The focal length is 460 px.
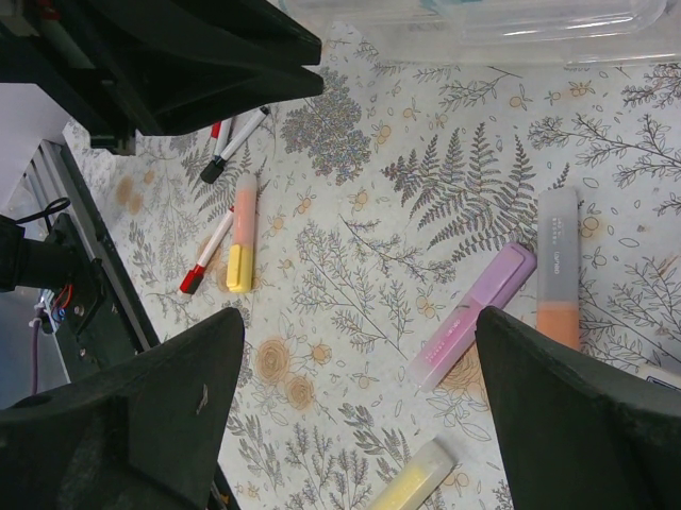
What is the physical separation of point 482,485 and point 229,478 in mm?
235

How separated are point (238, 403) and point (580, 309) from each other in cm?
30.2

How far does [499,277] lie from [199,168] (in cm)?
37.6

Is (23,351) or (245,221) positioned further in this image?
(23,351)

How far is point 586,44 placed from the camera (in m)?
0.30

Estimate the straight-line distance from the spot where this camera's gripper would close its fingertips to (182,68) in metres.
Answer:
0.13

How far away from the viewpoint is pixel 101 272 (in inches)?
23.93

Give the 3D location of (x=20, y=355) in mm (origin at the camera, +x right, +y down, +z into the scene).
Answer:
(-479, 151, 705)

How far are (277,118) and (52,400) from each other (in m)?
0.43

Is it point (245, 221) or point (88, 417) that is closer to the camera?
point (88, 417)

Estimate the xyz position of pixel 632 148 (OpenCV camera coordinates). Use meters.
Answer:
(0.181, -0.066, 0.275)

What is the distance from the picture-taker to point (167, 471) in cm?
9.3

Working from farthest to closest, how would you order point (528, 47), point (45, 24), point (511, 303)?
point (528, 47), point (511, 303), point (45, 24)

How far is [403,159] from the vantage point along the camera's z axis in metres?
0.37

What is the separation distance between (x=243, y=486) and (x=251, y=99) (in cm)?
33.4

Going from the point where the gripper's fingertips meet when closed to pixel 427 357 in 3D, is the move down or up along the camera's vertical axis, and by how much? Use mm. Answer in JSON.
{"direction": "down", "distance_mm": 50}

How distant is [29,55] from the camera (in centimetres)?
14.7

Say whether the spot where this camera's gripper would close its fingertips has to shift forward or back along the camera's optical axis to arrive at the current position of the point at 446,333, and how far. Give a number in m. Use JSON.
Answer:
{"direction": "forward", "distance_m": 0.158}

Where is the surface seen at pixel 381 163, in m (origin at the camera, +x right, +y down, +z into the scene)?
(0.035, -0.077, 0.386)

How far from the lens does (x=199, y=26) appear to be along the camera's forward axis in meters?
0.17

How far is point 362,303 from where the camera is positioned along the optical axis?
0.37 metres

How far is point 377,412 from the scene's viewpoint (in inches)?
13.42

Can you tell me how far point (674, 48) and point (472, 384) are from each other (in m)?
0.25

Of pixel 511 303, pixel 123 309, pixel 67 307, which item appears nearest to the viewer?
pixel 511 303

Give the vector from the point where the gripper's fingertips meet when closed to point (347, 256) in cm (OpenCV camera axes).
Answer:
(0.0, -1.9, 23.7)

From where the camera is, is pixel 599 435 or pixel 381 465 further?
pixel 381 465

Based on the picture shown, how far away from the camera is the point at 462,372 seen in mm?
309
